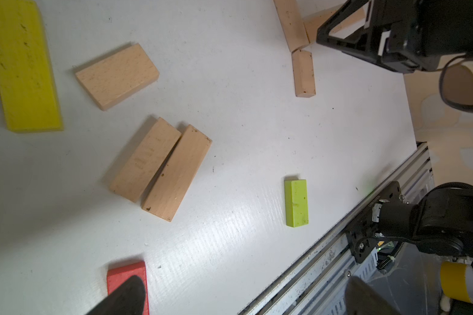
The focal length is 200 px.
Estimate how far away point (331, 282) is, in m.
0.321
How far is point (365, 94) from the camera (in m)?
0.394
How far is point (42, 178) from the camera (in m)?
0.157
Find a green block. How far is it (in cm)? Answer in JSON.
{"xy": [295, 187], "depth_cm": 27.5}
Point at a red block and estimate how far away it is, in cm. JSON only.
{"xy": [117, 275], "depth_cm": 16.9}
